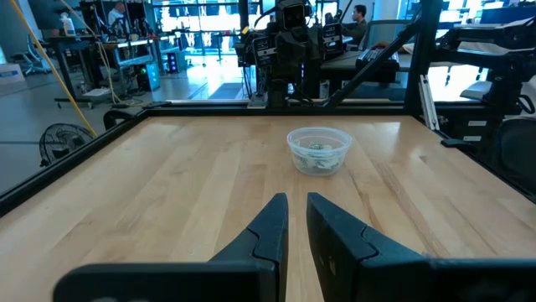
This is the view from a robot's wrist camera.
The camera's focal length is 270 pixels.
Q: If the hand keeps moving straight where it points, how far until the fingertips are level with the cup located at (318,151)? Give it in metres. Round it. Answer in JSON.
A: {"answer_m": 0.29}
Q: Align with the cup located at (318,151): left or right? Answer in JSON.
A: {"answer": "right"}
